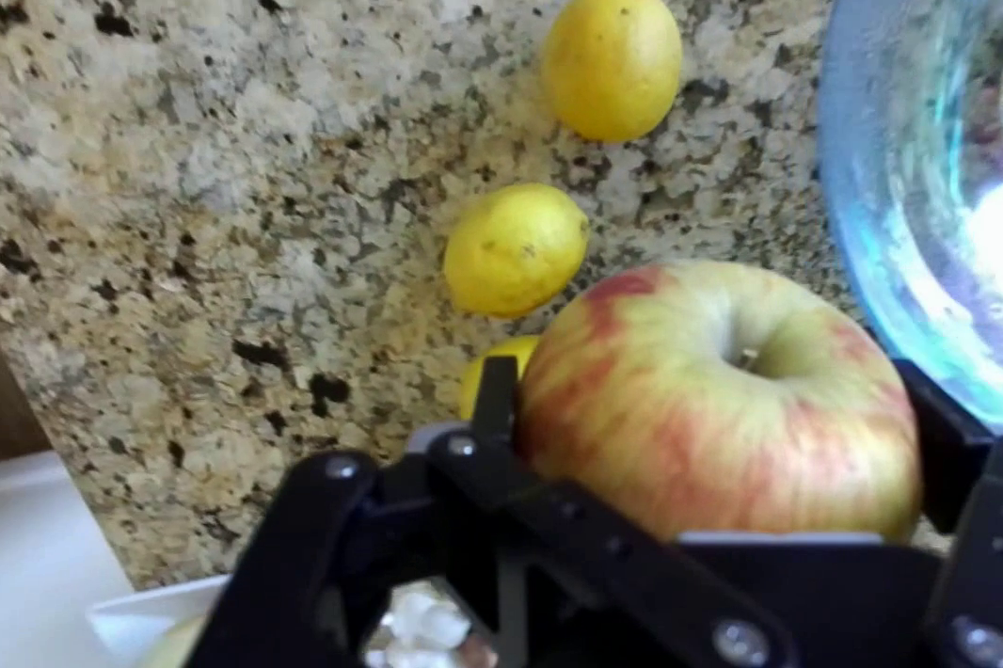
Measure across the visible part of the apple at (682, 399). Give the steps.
Physical size ≈ 7.4 cm
Edge pixels: (522, 398), (908, 401)
Size in pixels = sqrt((908 - 522)^2 + (401 - 398)^2) = 386 px
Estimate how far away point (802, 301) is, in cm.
14.7
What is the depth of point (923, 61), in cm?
30.4
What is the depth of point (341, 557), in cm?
9.2
